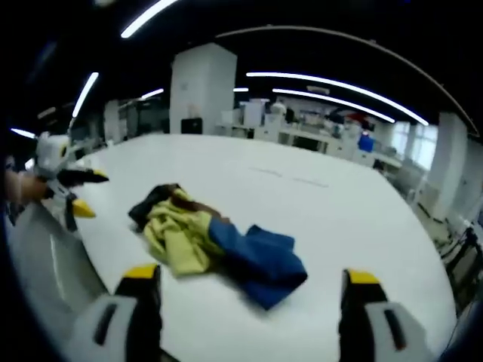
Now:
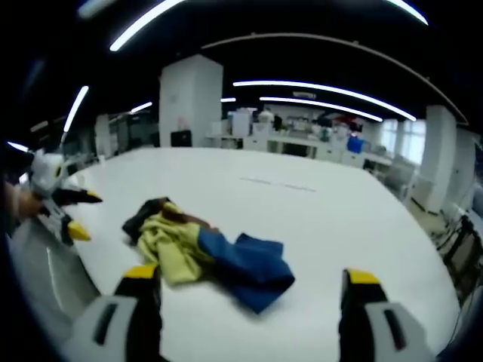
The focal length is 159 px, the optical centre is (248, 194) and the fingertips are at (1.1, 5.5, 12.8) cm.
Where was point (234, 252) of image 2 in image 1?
[245, 244]
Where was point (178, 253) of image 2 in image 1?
[186, 242]
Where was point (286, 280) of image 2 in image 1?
[298, 277]
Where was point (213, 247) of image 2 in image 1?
[223, 238]
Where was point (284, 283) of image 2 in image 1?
[296, 280]
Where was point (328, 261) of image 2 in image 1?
[335, 259]
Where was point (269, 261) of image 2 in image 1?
[282, 256]
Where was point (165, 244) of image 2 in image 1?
[173, 233]
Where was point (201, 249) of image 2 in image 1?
[211, 239]
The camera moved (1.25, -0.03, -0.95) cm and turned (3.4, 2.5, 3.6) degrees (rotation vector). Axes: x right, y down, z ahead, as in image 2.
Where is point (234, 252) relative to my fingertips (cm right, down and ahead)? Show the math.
Same point in image 1: (245, 244)
Lens distortion: small
With the camera's turn undone = (245, 244) rotated by (-3.4, -2.5, -3.6) degrees = (241, 255)
Parallax in x = 241 - 234 = 7 px, too small to triangulate
Depth by eye ≈ 20.5 cm
Right of the camera ≈ -1.9 cm
Down from the camera ≈ 7.9 cm
Offset = (right, down, depth) - fingertips = (-1.9, 7.9, 20.5) - (1.1, 5.5, 12.8) = (-3.0, 2.4, 7.7) cm
Between the fingers? no
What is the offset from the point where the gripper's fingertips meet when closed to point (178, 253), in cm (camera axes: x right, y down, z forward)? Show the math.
Same point in image 1: (186, 242)
Lens distortion: too large to triangulate
Depth by eye ≈ 22.1 cm
Right of the camera ≈ -11.1 cm
Down from the camera ≈ 9.3 cm
Offset = (right, down, depth) - fingertips = (-11.1, 9.3, 22.1) - (1.1, 5.5, 12.8) = (-12.2, 3.8, 9.3) cm
Between the fingers? no
